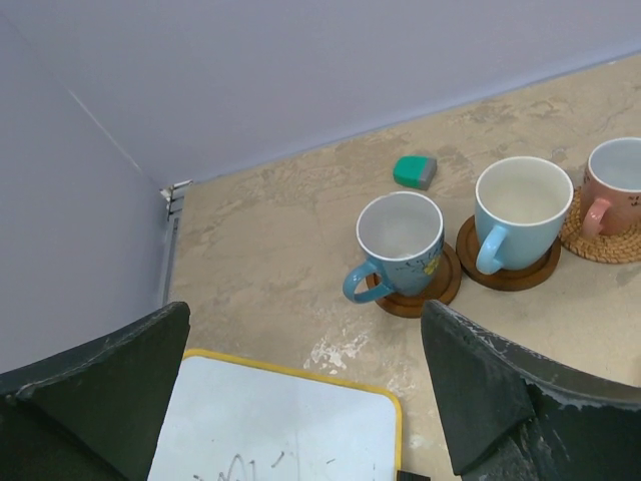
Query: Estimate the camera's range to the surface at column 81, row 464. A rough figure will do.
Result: 8cm
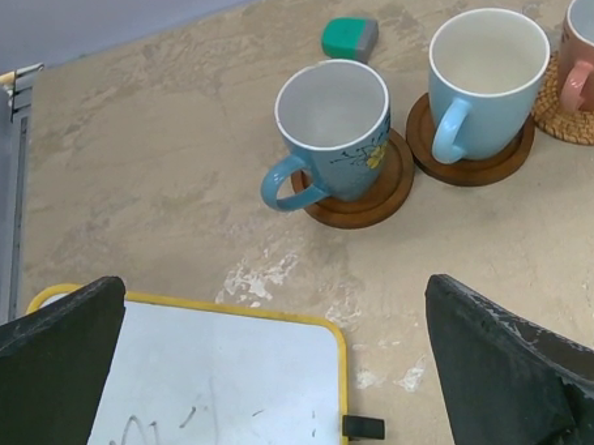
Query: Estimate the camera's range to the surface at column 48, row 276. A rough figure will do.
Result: 48cm
